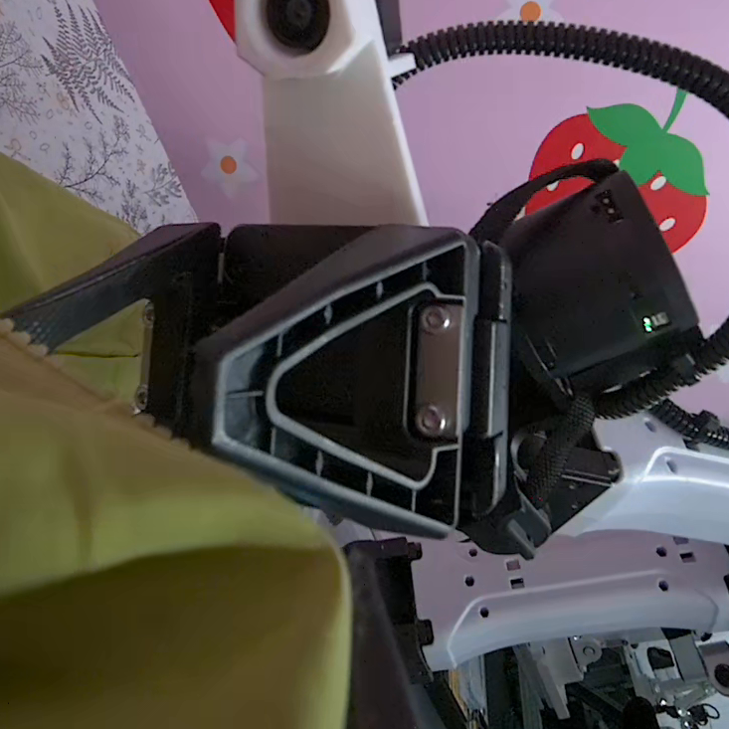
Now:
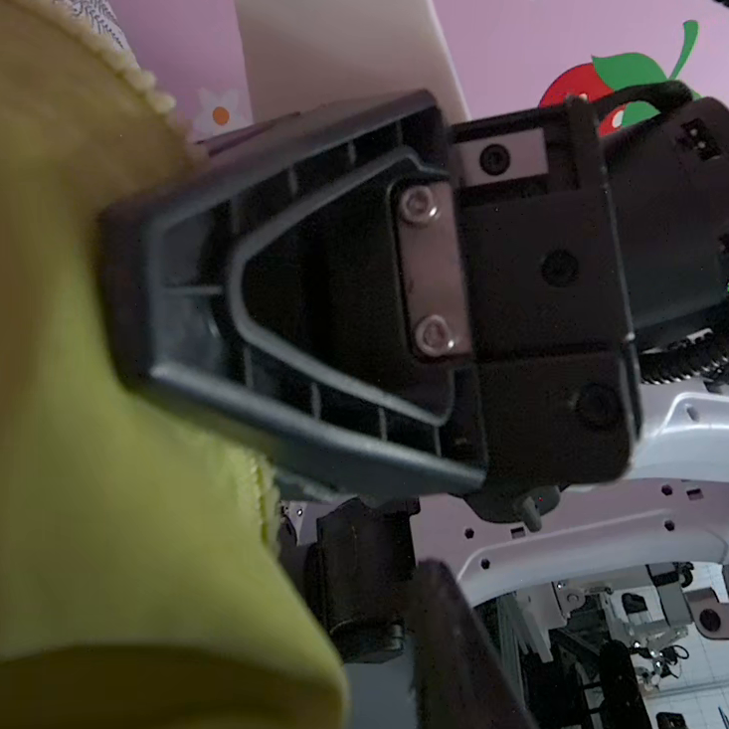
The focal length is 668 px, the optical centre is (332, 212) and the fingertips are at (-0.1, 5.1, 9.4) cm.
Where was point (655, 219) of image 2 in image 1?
[573, 280]
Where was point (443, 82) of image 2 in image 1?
[410, 215]
